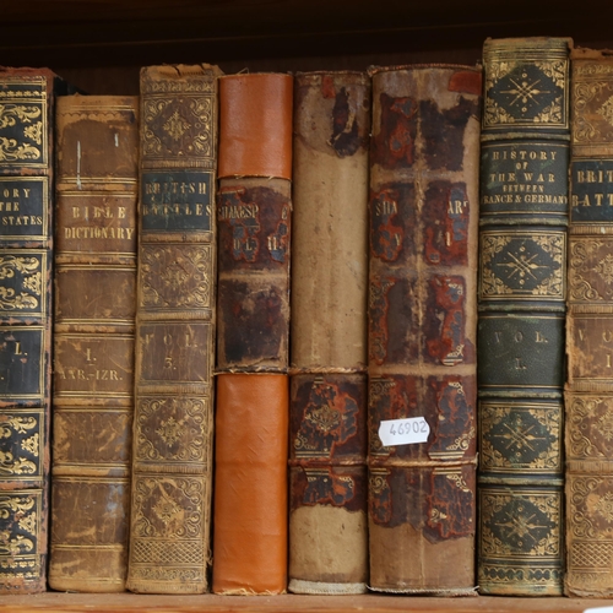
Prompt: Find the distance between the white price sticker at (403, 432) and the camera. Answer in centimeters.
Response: 78.5 centimeters

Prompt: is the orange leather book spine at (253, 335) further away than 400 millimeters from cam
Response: yes

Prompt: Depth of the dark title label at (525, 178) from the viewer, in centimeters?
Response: 79.3 centimeters

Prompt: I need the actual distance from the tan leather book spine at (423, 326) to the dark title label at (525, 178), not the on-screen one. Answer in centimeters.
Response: 9.2 centimeters

